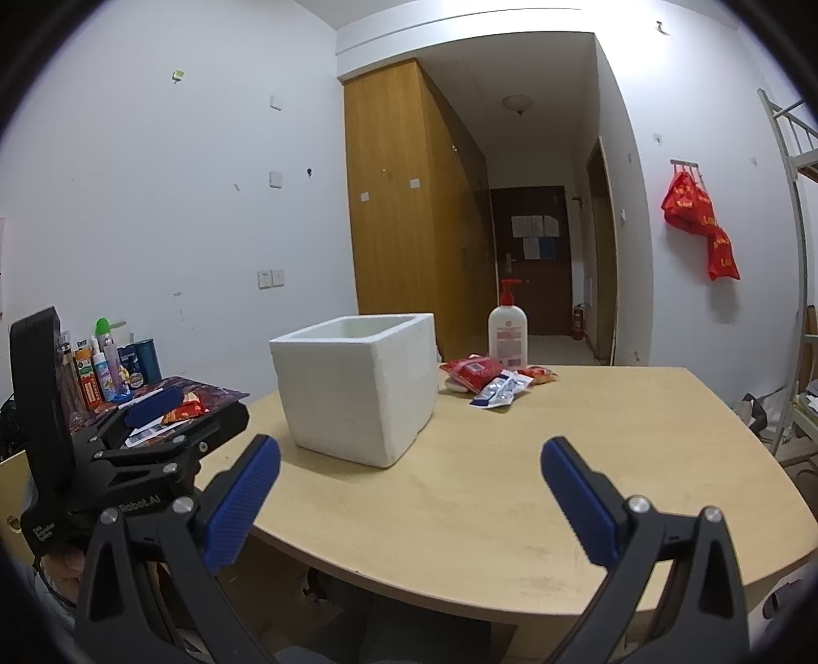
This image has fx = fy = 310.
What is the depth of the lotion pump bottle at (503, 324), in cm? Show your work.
Real span ~ 8.1 cm
Edge pixels: (488, 325), (527, 324)
Span in the image = sqrt((527 - 488)**2 + (325 - 324)**2) = 39 px
Distance = focal length * real span / span in the image = 310 * 8.1 / 39 = 64.4 cm
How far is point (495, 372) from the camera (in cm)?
57.8
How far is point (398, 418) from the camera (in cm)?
37.4
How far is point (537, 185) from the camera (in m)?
3.58
